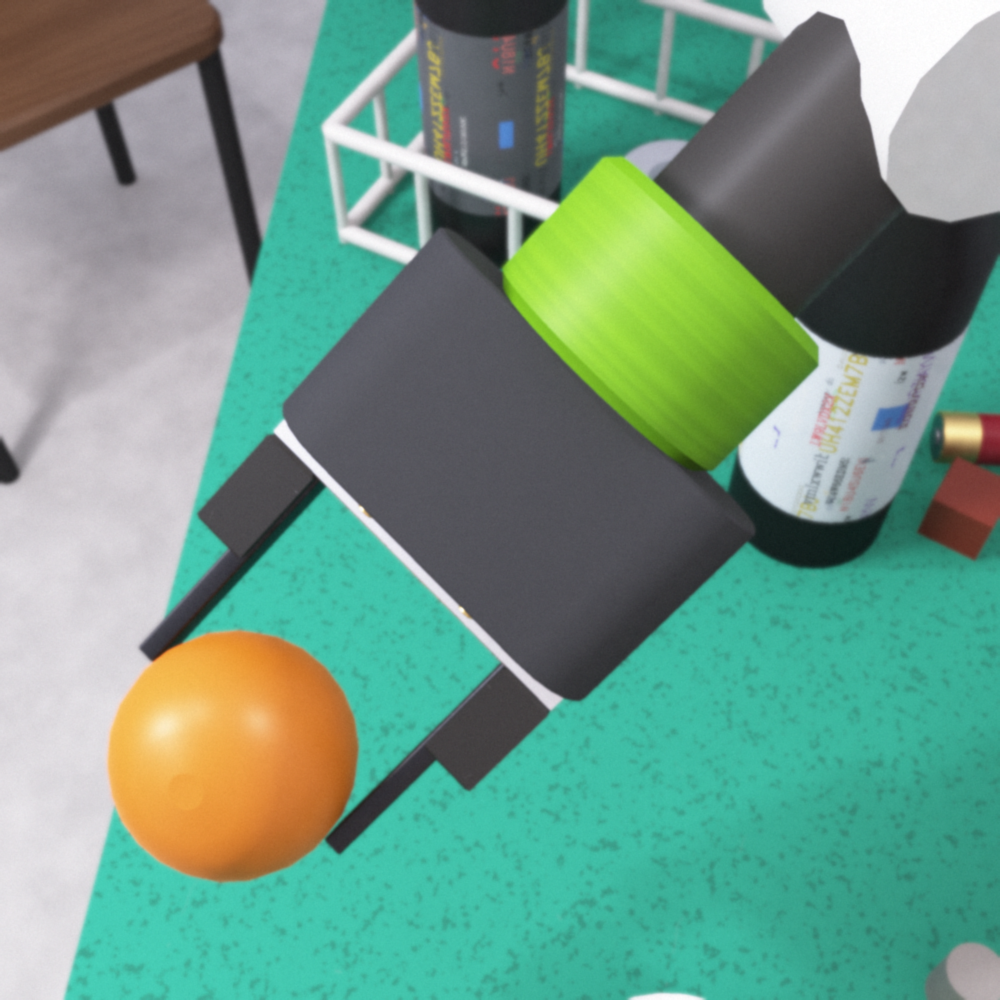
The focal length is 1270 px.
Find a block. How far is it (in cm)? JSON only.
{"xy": [963, 509], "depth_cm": 58.4}
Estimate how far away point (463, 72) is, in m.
0.612
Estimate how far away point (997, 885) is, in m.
0.514
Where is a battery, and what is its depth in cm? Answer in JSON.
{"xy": [965, 438], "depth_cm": 61.6}
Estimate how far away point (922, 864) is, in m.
0.519
